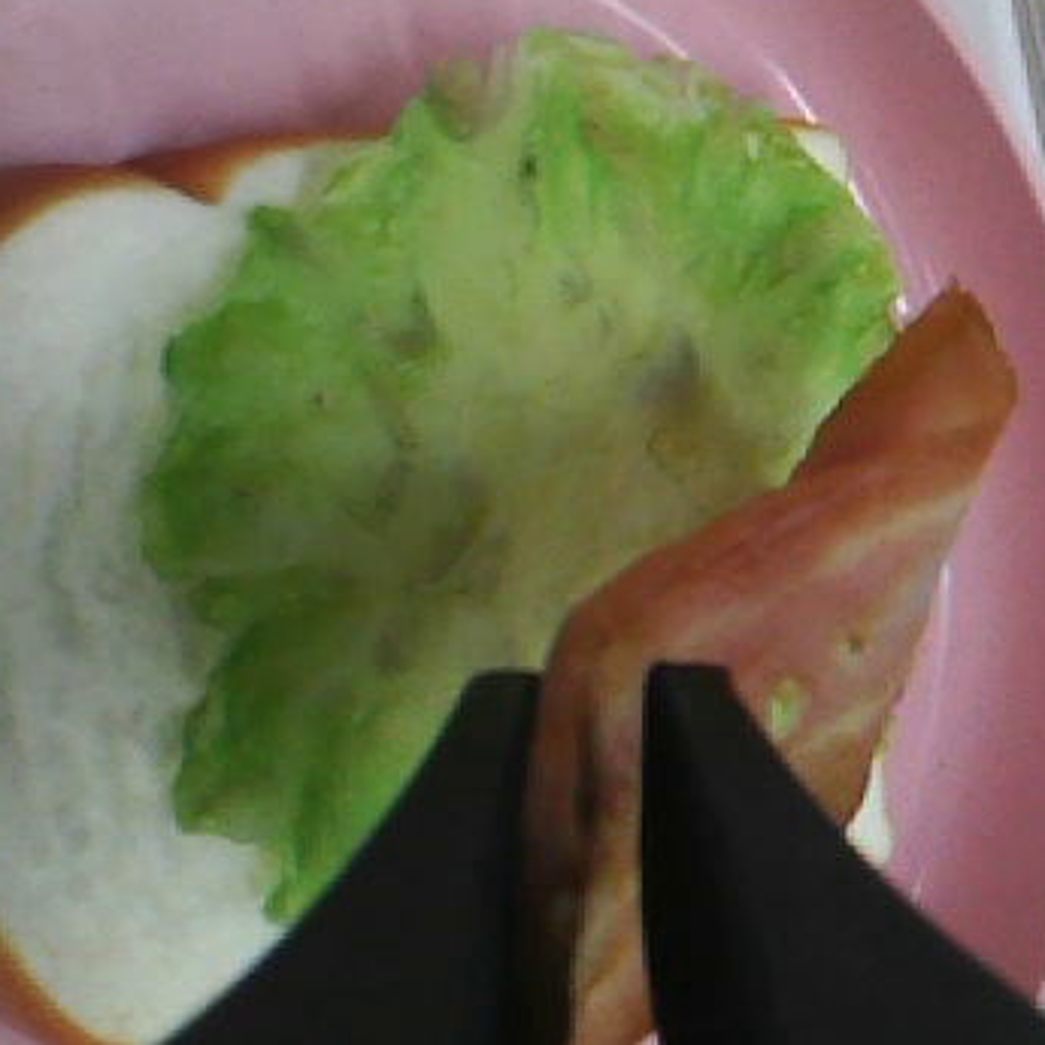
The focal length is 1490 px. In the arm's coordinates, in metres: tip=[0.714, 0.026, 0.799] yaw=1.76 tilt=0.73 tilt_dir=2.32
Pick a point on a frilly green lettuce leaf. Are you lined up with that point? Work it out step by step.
Frilly green lettuce leaf: pixel (507, 392)
Spot straight below the gripper: (332, 687)
Offset right in the picture ≈ 0.021 m
Offset up in the picture ≈ 0.031 m
Picture right, in the arm's axes = (cos(yaw), sin(yaw)) = (cos(1.76), sin(1.76)) = (-0.188, 0.982)
Picture up, in the arm's axes = (-sin(yaw), cos(yaw)) = (-0.982, -0.188)
Move = offset right × picture right + offset up × picture up = 0.021 × (-0.188, 0.982) + 0.031 × (-0.982, -0.188) = (-0.034, 0.015) m
New position = tip + move = (0.714, 0.026) + (-0.034, 0.015) = (0.680, 0.041) m
Distance to move = √((-0.034)² + 0.015²) = 0.037 m
Lined up (within 0.02 m)? 0.037 ≥ 0.02, so no
